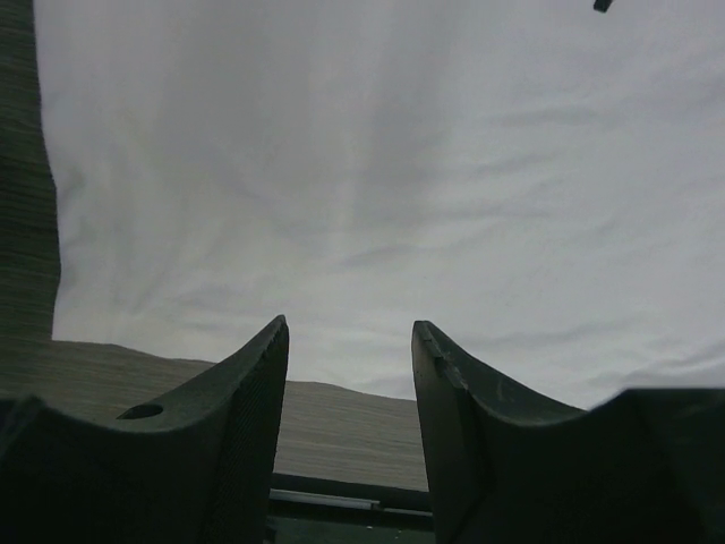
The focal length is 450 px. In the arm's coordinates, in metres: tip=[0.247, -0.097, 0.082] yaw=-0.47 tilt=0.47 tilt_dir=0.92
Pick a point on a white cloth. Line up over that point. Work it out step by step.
White cloth: at (496, 170)
Where the gripper would land: (341, 253)
Offset right in the picture ~ 0.071 m
Offset up in the picture ~ 0.039 m
Picture right, in the arm's axes = (cos(yaw), sin(yaw)) = (cos(-0.47), sin(-0.47)) = (0.892, -0.453)
Picture up, in the arm's axes = (-sin(yaw), cos(yaw)) = (0.453, 0.892)
Move = offset right * picture right + offset up * picture up = 0.071 * (0.892, -0.453) + 0.039 * (0.453, 0.892) = (0.081, 0.003) m
Goal = tip + move = (0.247, -0.097) + (0.081, 0.003) = (0.328, -0.094) m
Distance to move = sqrt(0.081**2 + 0.003**2) = 0.081 m
Lined up before the move (within 0.02 m)? 0.081 >= 0.02, so no
